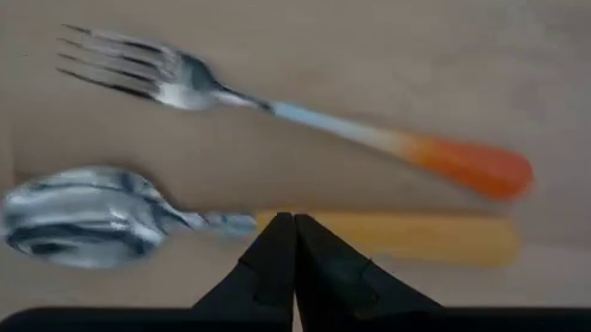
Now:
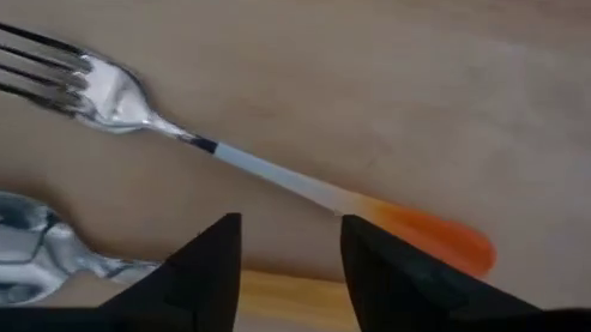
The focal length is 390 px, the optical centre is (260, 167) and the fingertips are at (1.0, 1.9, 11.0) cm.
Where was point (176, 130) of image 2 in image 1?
[244, 100]
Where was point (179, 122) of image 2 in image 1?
[245, 94]
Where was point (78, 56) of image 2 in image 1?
[161, 54]
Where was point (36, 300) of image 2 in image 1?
[144, 257]
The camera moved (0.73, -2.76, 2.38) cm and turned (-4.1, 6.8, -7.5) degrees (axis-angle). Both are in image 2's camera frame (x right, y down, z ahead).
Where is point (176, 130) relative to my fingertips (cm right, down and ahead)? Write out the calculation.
In image 1: (244, 100)
Lens distortion: small
Corrected for the turn = (244, 100) rotated by (4.1, -6.8, 7.5) degrees = (208, 65)
Shift in y = 65 − 130 = -65 px
Pixels from centre = 65 − 167 = -102 px
Depth = (focal length × move down − pixels from centre × move ahead) ÷ shift = (390 × (-2.76) − (-102) × 2.38) ÷ (-65) = (-1076.4 − (-242.76)) ÷ (-65) = -833.64 ÷ (-65) = 12.8 cm
Right of the camera = (x − centre x) × depth ÷ focal length = (176 − 260) × 12.8 ÷ 390 = -2.8 cm
Down from the camera = (y − centre y) × depth ÷ focal length = (130 − 167) × 12.8 ÷ 390 = -1.2 cm
Offset = (right, down, depth) − fingertips = (-2.8, -1.2, 12.8) − (1.0, 1.9, 11.0) = (-3.8, -3.1, 1.8) cm
Is that point where the fingertips would close? no
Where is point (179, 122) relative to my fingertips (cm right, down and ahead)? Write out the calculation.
In image 1: (245, 94)
Lens distortion: small
Corrected for the turn = (245, 94) rotated by (4.1, -6.8, 7.5) degrees = (210, 59)
Shift in y = 59 − 122 = -63 px
Pixels from centre = 59 − 167 = -108 px
Depth = (focal length × move down − pixels from centre × move ahead) ÷ shift = (390 × (-2.76) − (-108) × 2.38) ÷ (-63) = (-1076.4 − (-257.04)) ÷ (-63) = -819.36 ÷ (-63) = 13.0 cm
Right of the camera = (x − centre x) × depth ÷ focal length = (179 − 260) × 13.0 ÷ 390 = -2.7 cm
Down from the camera = (y − centre y) × depth ÷ focal length = (122 − 167) × 13.0 ÷ 390 = -1.5 cm
Offset = (right, down, depth) − fingertips = (-2.7, -1.5, 13.0) − (1.0, 1.9, 11.0) = (-3.7, -3.4, 2.0) cm
Is that point where the fingertips would close? no
